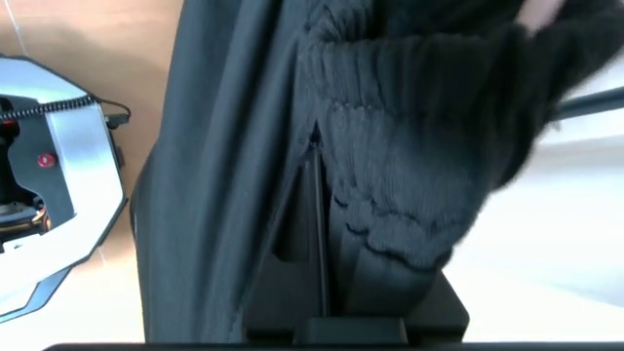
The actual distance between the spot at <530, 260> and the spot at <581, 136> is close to 0.251m.
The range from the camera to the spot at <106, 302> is 0.920m.
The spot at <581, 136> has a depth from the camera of 0.507m.
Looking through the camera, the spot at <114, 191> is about 0.711m away.
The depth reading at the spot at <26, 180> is 0.645m.
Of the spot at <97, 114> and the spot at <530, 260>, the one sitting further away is the spot at <97, 114>.
